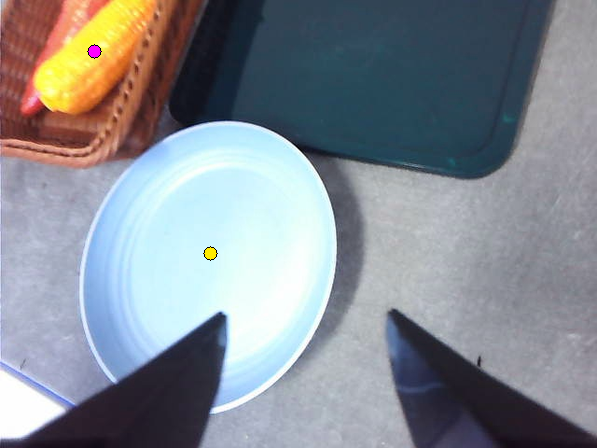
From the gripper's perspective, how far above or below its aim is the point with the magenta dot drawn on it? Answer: up by 77 millimeters
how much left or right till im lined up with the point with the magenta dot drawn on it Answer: left by 170 millimeters
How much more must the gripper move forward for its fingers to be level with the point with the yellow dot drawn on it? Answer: 178 millimeters
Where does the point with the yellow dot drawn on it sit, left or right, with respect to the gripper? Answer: left
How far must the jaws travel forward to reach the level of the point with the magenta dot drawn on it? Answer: 262 millimeters
